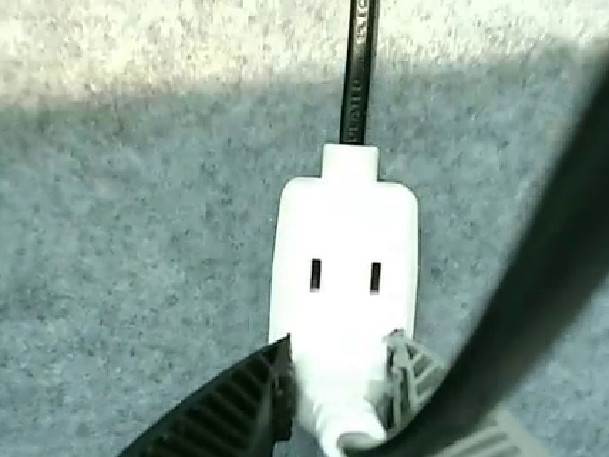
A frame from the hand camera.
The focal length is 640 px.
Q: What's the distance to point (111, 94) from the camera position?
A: ~0.115 meters
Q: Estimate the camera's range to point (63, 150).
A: ~0.117 meters
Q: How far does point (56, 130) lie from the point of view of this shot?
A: ~0.117 meters
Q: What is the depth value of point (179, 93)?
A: ~0.114 meters
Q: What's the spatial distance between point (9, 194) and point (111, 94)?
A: ~0.027 meters
